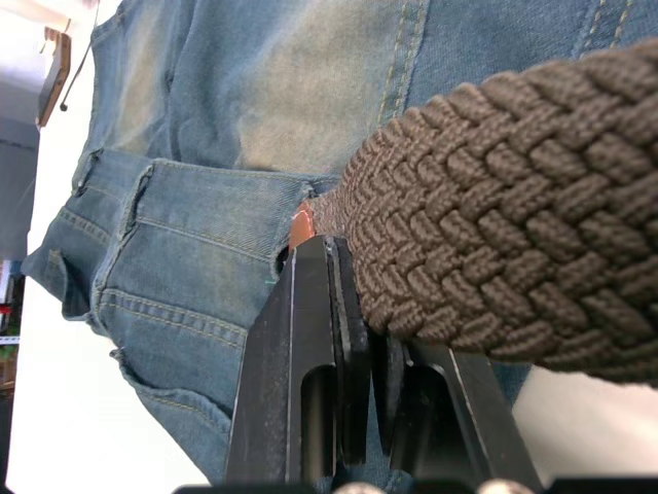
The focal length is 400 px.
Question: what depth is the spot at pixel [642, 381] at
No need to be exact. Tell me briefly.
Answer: In camera coordinates, the spot at pixel [642, 381] has a depth of 5 cm.

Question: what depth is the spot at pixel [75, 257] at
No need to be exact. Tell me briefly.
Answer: In camera coordinates, the spot at pixel [75, 257] has a depth of 36 cm.

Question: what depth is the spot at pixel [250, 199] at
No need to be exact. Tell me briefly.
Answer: In camera coordinates, the spot at pixel [250, 199] has a depth of 21 cm.

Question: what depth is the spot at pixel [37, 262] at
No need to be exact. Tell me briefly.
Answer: In camera coordinates, the spot at pixel [37, 262] has a depth of 39 cm.

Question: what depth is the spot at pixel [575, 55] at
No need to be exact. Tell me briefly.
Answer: In camera coordinates, the spot at pixel [575, 55] has a depth of 12 cm.

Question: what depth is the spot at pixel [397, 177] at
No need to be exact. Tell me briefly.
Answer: In camera coordinates, the spot at pixel [397, 177] has a depth of 6 cm.

